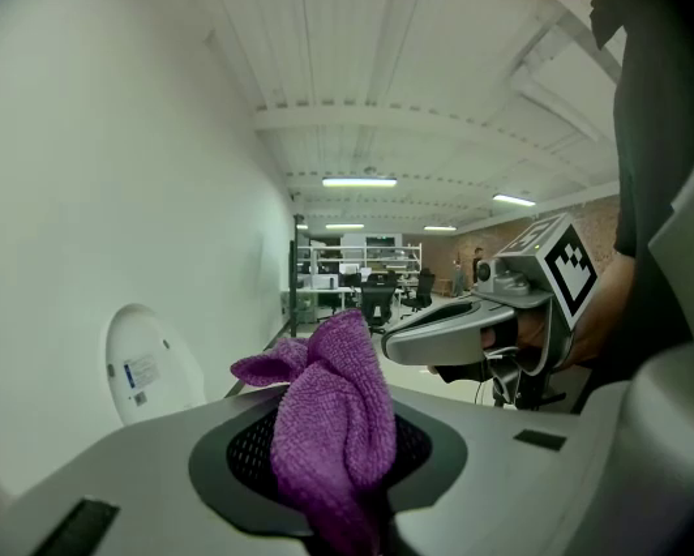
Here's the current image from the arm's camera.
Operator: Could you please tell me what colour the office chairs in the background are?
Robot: Black.
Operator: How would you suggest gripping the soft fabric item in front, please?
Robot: Pinch a raised fold gently.
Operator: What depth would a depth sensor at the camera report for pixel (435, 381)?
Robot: 179 cm.
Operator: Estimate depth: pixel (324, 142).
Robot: 251 cm.
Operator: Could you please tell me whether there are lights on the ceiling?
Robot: Yes, there are several lit lights on the ceiling.
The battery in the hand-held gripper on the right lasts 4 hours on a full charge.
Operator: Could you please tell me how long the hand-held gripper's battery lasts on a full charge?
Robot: 4 hours.
